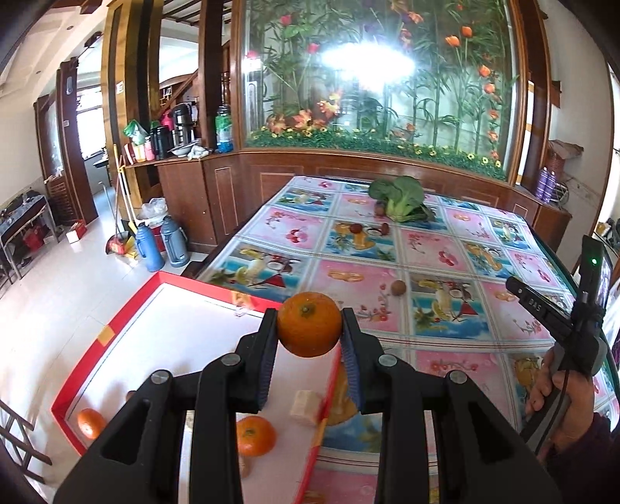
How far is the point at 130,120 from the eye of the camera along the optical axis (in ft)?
4.132

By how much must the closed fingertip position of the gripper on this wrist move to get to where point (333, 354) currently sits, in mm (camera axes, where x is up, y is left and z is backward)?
(-69, -27, -103)

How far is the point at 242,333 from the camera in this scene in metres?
0.251

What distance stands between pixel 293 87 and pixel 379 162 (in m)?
0.673

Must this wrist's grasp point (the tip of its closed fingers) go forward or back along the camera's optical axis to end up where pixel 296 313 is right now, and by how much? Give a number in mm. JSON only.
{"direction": "back", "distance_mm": 24}

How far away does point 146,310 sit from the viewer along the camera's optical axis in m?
0.261

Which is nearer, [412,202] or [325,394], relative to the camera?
[325,394]

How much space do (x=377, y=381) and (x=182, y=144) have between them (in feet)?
5.935

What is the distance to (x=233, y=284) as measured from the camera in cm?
32.6

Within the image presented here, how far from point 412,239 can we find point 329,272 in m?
0.207

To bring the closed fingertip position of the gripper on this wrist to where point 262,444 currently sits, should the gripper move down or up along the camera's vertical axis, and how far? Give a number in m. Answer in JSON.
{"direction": "down", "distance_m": 0.103}

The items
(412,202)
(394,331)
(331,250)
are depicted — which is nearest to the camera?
(394,331)

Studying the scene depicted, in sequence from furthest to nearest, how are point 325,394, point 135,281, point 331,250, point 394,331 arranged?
1. point 135,281
2. point 331,250
3. point 394,331
4. point 325,394

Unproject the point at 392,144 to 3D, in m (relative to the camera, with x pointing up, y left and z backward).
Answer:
(0.651, -0.499, -1.227)

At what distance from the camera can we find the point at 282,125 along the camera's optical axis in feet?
4.189

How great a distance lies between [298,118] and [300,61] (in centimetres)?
37.5

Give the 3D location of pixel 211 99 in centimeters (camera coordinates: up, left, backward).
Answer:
(102.5, 62.8, -122.9)

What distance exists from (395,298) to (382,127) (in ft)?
4.058

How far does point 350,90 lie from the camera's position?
3.622 ft

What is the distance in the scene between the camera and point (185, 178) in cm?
134.7

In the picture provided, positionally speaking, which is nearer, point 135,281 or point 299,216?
point 299,216

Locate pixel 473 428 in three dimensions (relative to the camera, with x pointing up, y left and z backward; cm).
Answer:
(-4.8, -4.6, -4.0)

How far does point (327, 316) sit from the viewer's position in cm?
10.5

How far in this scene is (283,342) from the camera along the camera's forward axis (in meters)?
0.109

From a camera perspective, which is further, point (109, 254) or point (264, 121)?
point (109, 254)

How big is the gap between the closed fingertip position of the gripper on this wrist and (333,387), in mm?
93

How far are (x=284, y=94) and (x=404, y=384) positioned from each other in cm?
150.5
